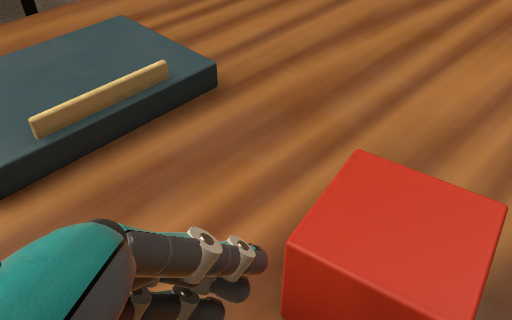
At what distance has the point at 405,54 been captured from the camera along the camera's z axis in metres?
0.392

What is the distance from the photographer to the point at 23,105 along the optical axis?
29.2 centimetres

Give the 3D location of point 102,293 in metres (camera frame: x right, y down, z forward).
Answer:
(-0.023, 0.020, 0.067)

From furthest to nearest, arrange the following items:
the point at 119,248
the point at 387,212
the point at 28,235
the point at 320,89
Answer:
the point at 320,89 > the point at 28,235 > the point at 387,212 > the point at 119,248

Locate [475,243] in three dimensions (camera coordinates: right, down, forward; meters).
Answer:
(0.083, 0.031, 0.165)

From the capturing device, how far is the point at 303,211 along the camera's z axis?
251 mm

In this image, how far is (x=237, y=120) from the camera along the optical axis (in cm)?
31.7

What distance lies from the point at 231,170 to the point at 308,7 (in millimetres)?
268

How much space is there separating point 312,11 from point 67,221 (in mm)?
333

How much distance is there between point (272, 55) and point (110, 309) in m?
0.346

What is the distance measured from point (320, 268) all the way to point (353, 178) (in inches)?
1.87

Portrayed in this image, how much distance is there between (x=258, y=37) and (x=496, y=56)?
0.702ft

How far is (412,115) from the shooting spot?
12.66 inches

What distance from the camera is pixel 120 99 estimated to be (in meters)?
0.295

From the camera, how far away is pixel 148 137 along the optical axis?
302 millimetres

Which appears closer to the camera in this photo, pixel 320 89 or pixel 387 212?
pixel 387 212

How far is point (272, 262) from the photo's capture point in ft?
0.736

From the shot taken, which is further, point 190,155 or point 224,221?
point 190,155

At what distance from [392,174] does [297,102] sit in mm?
152

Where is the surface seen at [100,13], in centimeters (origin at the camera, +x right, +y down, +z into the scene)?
(-16.2, -15.3, 45.8)

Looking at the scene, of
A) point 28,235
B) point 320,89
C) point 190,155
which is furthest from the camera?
point 320,89

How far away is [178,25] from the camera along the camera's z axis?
43.6 cm

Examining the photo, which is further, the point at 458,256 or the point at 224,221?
the point at 224,221
